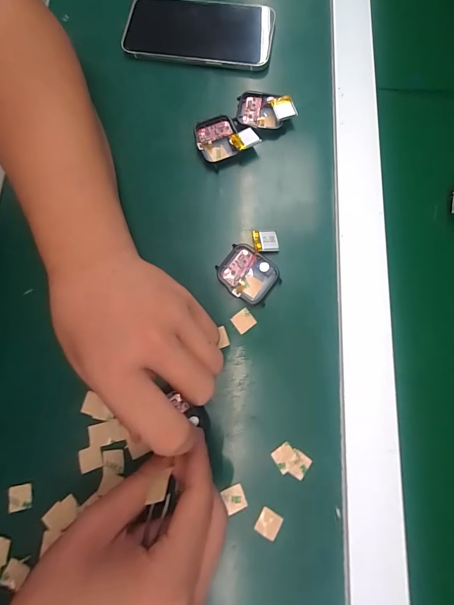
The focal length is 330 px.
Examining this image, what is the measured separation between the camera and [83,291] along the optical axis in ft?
0.712

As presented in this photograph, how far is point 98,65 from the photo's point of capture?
280 millimetres

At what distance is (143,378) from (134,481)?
79 millimetres

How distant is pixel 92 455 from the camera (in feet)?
0.932

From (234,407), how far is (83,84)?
289mm

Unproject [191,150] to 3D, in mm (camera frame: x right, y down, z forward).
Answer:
(-32, -142, 279)

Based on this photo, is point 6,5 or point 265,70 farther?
point 265,70

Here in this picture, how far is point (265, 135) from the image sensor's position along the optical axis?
0.890ft

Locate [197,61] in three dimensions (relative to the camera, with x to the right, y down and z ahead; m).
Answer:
(-0.028, -0.235, 0.273)

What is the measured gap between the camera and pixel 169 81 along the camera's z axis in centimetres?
28.1

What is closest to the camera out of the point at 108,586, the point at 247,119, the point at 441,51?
the point at 108,586

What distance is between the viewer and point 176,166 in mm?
279

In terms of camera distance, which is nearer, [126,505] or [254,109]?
[126,505]

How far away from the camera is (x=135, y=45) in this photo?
0.904ft

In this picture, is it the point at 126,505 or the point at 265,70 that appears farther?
the point at 265,70

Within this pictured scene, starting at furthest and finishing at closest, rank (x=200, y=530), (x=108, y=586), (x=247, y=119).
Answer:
(x=247, y=119)
(x=200, y=530)
(x=108, y=586)

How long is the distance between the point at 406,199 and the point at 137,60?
85.9 centimetres

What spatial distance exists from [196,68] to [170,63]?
0.026 metres

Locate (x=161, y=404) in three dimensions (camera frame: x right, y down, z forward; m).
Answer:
(-0.033, 0.048, 0.198)

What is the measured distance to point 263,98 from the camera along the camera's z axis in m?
0.262

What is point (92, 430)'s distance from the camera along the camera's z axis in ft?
0.935

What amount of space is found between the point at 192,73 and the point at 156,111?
5.4 cm

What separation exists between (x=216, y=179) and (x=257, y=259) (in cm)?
8.3
